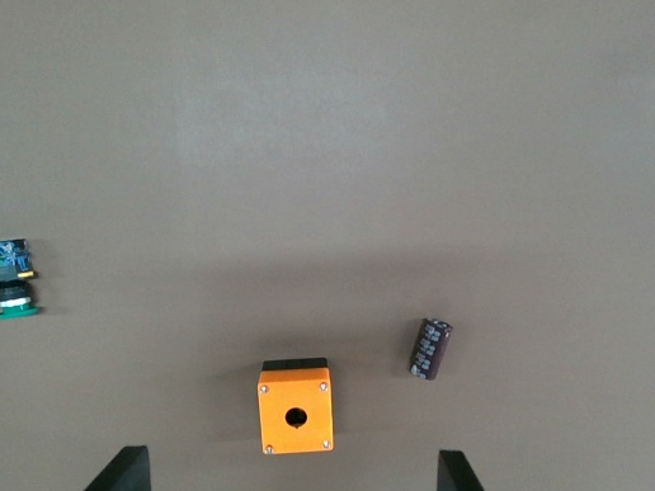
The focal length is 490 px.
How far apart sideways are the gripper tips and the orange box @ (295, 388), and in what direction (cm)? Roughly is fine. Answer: Left: 2 centimetres.
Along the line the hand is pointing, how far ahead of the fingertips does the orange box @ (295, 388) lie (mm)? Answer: About 315 millimetres.
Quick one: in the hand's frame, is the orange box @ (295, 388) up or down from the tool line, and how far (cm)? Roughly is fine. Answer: Down: 8 centimetres.
